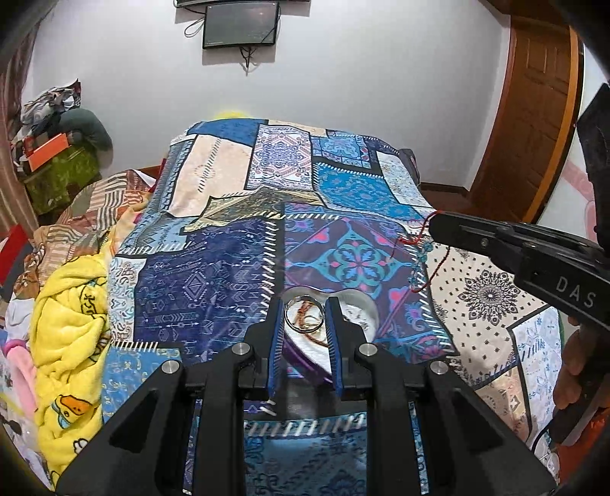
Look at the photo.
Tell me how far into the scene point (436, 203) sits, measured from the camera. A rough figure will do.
168 centimetres
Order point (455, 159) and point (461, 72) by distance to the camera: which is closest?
point (461, 72)
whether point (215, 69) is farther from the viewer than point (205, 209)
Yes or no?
yes
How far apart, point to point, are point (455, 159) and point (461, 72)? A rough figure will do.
79 centimetres
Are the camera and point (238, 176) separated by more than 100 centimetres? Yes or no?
no
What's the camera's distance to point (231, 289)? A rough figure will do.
24 centimetres
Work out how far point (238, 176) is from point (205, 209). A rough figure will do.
15 centimetres
